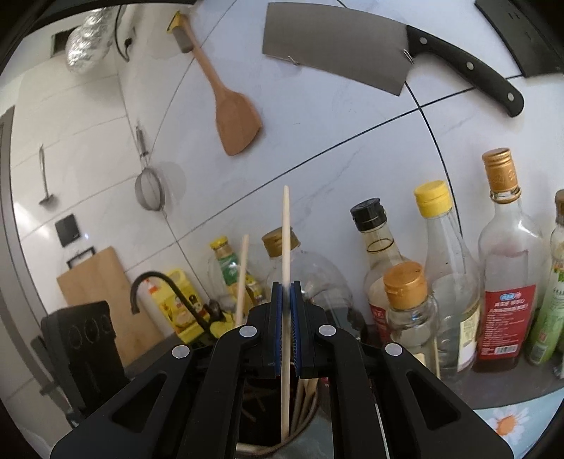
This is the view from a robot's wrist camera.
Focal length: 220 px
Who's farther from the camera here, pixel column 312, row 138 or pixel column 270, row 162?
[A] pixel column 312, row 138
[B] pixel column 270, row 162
[B]
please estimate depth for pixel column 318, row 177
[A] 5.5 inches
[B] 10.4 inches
[B]
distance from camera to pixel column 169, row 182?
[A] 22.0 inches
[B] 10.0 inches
[A]
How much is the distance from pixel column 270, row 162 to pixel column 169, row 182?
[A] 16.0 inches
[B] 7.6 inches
[A]
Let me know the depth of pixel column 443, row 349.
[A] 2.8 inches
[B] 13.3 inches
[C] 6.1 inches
[C]
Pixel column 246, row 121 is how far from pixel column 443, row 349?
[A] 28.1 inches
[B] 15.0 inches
[B]
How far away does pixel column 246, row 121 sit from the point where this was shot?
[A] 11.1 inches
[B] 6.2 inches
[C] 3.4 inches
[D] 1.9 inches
[A]
